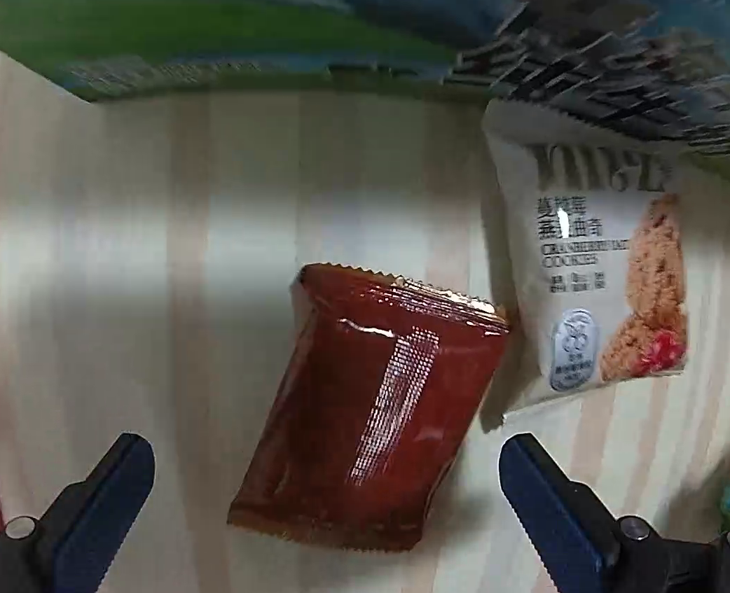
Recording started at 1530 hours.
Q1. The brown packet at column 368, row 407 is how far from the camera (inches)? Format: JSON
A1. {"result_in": 4.7}

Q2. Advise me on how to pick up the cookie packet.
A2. Grip it gently so the cookies inside don't get crushed.

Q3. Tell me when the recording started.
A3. The recording started at 1530 hours.

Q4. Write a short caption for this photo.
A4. Two snack packets between gripper fingers

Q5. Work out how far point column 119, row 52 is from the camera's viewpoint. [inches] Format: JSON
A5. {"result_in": 3.0}

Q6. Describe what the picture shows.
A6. A shiny reddish-brown packet and a pale packet of cranberry cookies lie on a striped surface beneath a green and blue printed item, with dark gripper fingers at the lower edges.

